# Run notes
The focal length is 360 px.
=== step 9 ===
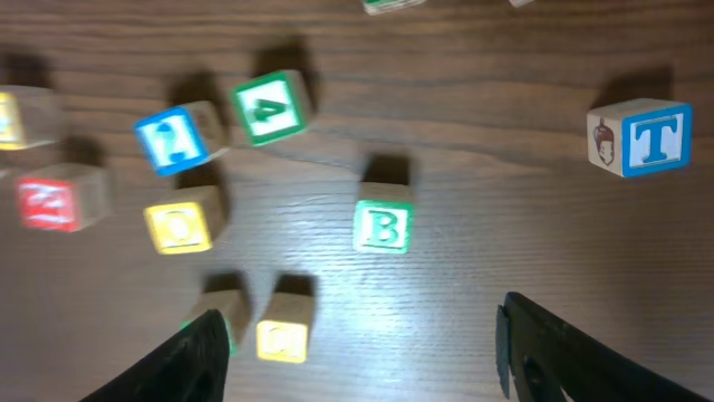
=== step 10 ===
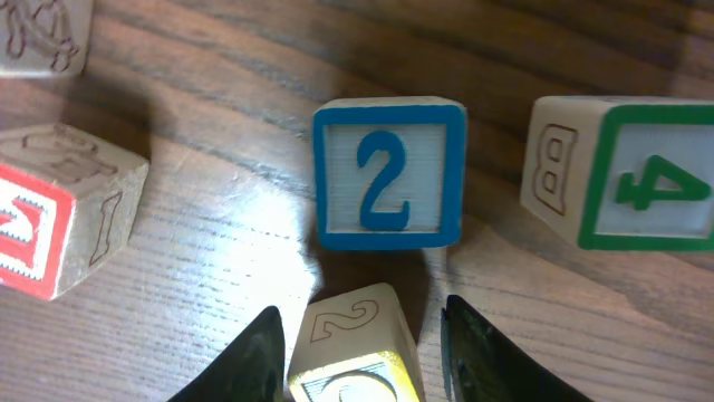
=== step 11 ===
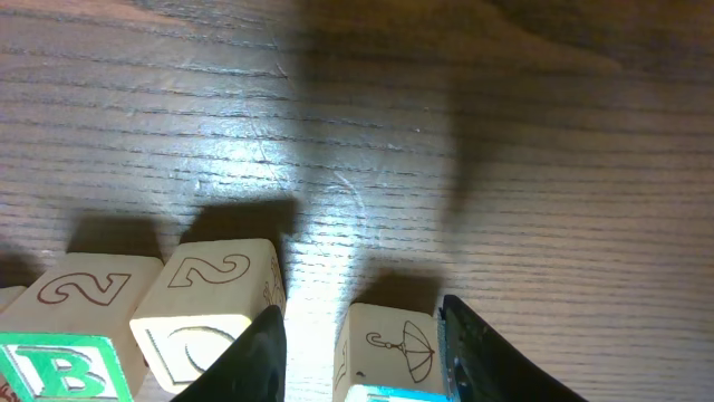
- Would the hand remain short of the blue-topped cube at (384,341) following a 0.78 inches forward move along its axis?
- No.
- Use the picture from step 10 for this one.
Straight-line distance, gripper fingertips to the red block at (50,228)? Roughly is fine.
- That's about 3 inches.
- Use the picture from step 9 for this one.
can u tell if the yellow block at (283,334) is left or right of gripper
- Confirmed: left.
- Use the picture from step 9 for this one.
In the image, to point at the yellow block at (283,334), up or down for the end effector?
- Down, as the camera sees it.
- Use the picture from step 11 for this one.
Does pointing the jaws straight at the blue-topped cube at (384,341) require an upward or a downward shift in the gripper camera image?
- Down.
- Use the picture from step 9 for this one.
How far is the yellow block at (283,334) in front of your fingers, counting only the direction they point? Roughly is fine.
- 4 inches along the approach axis.
